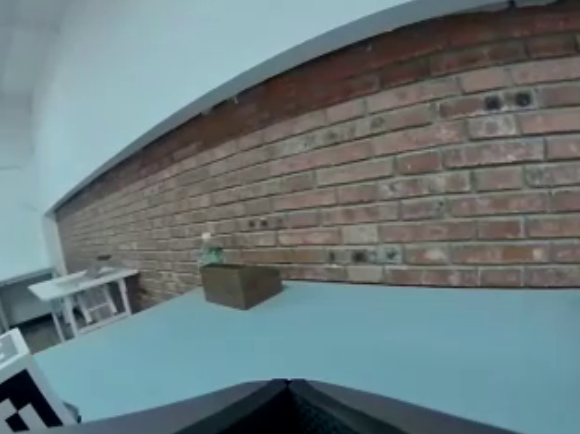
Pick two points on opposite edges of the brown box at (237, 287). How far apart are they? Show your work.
True size ≈ 22.9 cm
Edges: (204, 287), (281, 287)
Size in pixels = 281 − 204 = 77 px
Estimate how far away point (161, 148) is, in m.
1.239
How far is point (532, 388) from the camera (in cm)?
27.3
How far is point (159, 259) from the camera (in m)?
1.449
